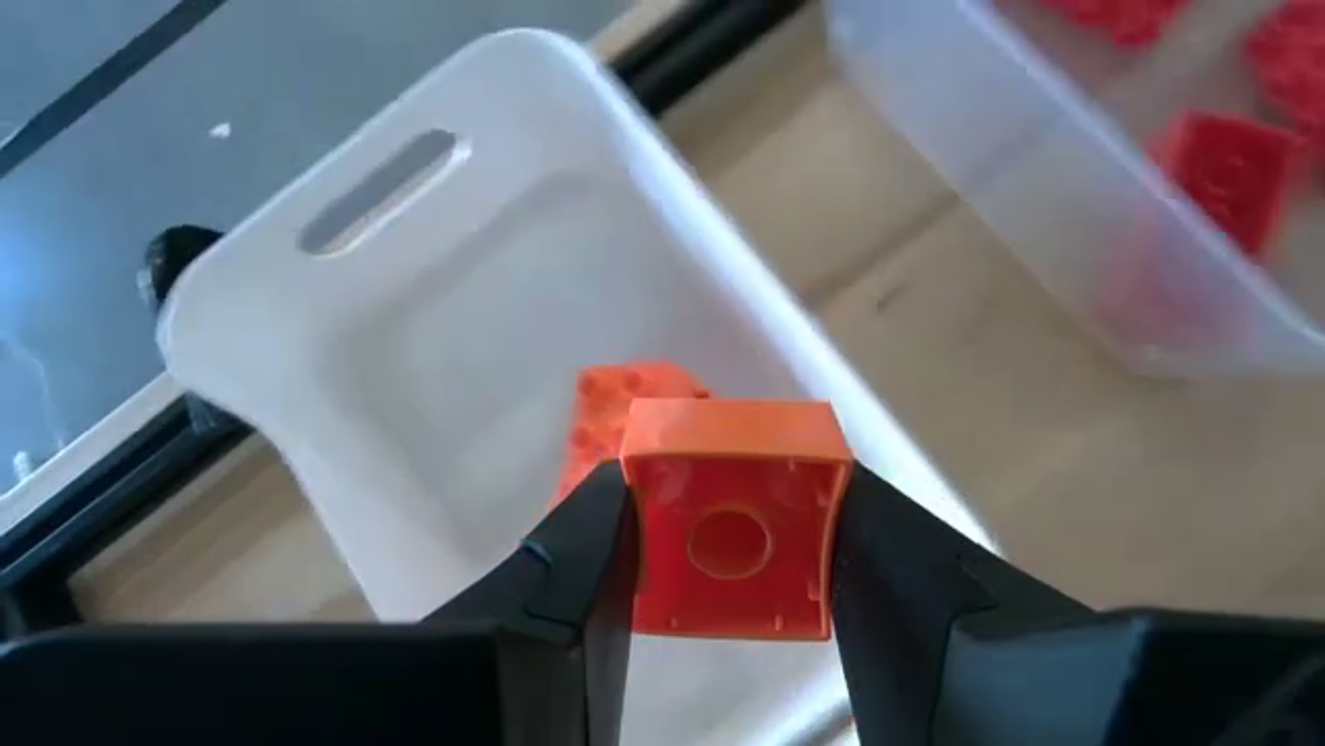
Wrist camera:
[request] distance camera the small orange block at (738, 465)
(Unit: millimetres)
[reply] Somewhere near 87 mm.
[request] how wide is the small orange block at (738, 465), more than 16 mm?
[reply] Yes.
[request] How far from the camera would you say the translucent white bin at (1032, 106) is in millimetres?
[reply] It's 163 mm away.
